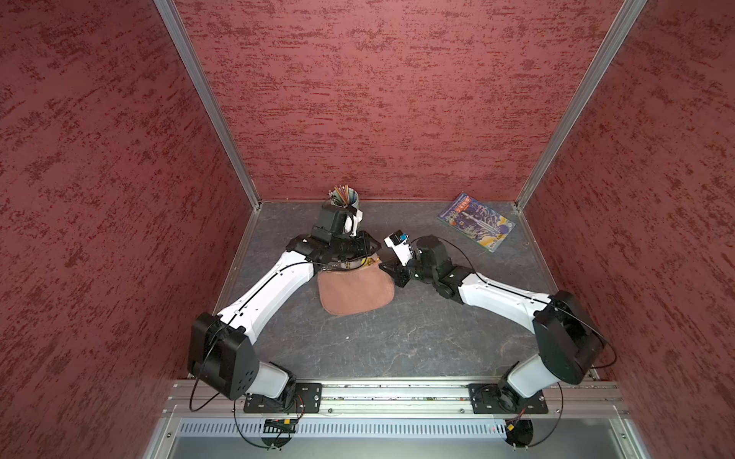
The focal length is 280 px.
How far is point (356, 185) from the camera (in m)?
1.20
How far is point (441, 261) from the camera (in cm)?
67.0
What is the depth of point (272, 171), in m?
1.15
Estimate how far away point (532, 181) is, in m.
1.15
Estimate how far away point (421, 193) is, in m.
1.25
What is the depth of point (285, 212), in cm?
120.2
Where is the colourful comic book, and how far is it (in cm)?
(464, 213), 118.6 cm
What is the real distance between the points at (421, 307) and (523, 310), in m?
0.46
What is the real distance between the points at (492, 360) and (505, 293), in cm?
40.0
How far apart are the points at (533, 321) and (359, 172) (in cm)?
85.9
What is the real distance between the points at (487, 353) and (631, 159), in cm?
66.5
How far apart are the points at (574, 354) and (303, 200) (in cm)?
109.7
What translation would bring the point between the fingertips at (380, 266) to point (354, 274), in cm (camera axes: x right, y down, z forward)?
-8.3, 3.0, 3.2
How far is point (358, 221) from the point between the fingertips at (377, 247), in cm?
10.2
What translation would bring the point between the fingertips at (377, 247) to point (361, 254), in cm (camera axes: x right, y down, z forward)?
-4.0, 0.9, -9.8
